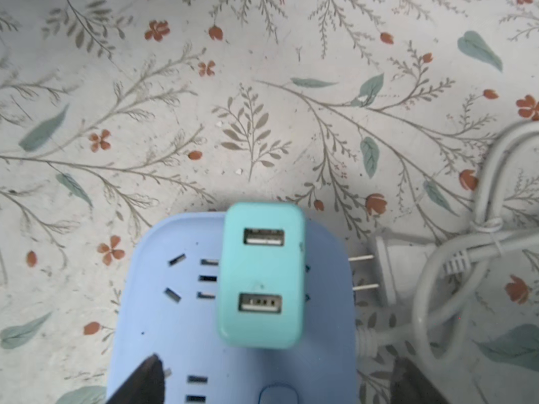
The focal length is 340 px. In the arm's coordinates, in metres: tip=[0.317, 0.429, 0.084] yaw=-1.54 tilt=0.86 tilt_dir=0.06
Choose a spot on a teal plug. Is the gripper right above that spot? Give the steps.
Teal plug: pixel (261, 279)
Spot straight below the gripper: (277, 362)
Offset right in the picture ≈ -0.004 m
Offset up in the picture ≈ 0.024 m
Picture right, in the arm's axes = (cos(yaw), sin(yaw)) = (cos(-1.54), sin(-1.54)) = (0.031, -1.000)
Picture up, in the arm's axes = (-sin(yaw), cos(yaw)) = (1.000, 0.031)
Move = offset right × picture right + offset up × picture up = -0.004 × (0.031, -1.000) + 0.024 × (1.000, 0.031) = (0.024, 0.005) m
New position = tip + move = (0.317, 0.429) + (0.024, 0.005) = (0.341, 0.434) m
Distance to move = √(0.024² + 0.005²) = 0.025 m
Lined up (within 0.02 m)? 0.025 ≥ 0.02, so no
